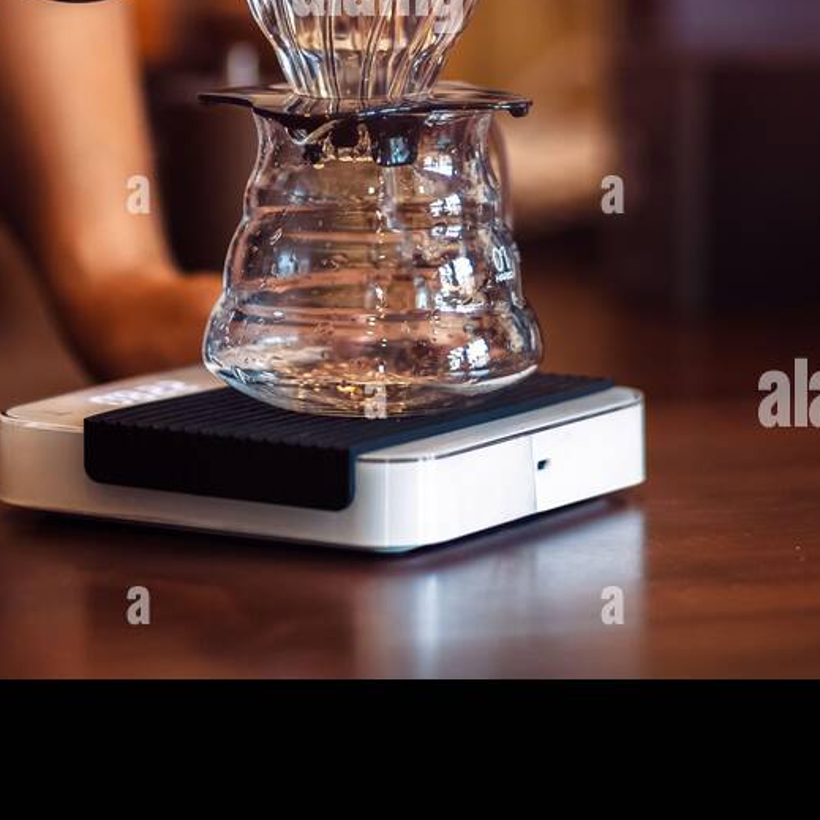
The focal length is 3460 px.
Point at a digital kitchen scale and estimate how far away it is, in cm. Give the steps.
Pixel: (321, 458)
Endpoints: (0, 458), (642, 458)
Size in pixels = 642 - 0 = 642 px
Physical size: about 19.9 cm
Depth = focal length * physical size / size in pixels = 3460 * 19.9 / 642 = 107.2 cm
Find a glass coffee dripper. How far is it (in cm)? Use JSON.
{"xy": [370, 168], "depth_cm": 110.8}
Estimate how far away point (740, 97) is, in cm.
164.5
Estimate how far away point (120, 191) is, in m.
1.410
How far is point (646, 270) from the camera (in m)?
1.674
